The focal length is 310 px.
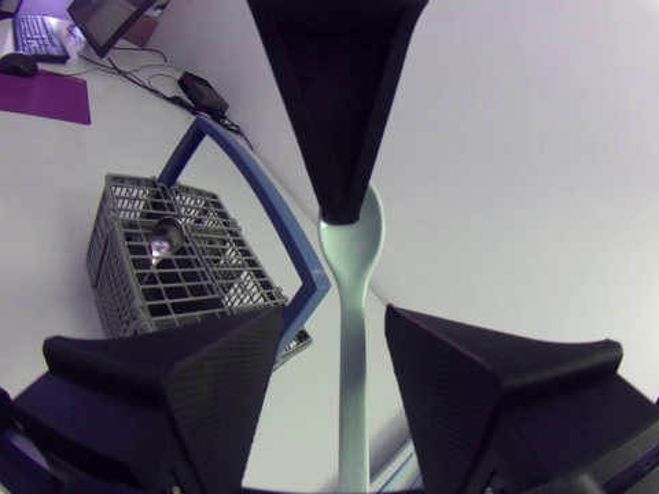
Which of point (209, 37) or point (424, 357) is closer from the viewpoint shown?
point (424, 357)

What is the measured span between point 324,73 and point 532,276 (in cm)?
68.4

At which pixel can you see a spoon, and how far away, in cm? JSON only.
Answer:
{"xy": [161, 244], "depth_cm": 22.3}

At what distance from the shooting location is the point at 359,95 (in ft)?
0.293

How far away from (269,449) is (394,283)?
21.13 inches

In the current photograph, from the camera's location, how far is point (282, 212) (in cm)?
20.3

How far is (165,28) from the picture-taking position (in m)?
1.399

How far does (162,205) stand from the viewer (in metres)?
0.277

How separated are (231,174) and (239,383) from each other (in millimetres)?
708

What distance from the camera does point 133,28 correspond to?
137.9cm

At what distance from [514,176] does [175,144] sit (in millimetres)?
779

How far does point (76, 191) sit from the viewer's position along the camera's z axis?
1.091ft

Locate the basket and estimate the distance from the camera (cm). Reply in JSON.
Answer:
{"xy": [173, 268], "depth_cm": 23.4}

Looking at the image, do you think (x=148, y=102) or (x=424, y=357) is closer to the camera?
(x=424, y=357)

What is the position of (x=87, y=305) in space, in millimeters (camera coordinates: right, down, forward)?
(-255, 65, 252)

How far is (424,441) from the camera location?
0.083m

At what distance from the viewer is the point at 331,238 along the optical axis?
11.3cm

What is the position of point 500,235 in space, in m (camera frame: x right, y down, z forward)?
(0.380, -0.022, 0.621)

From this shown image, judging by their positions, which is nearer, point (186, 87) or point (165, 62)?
point (186, 87)
